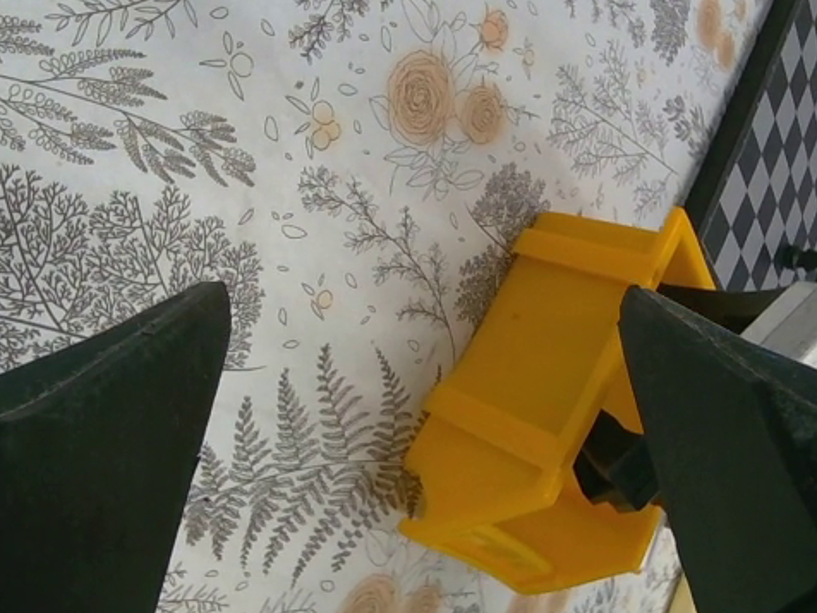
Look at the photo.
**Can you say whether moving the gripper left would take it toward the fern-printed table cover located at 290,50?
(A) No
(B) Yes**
B

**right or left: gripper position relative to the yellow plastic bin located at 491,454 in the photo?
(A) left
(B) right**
A

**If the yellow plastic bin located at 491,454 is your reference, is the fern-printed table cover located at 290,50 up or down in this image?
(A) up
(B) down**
A

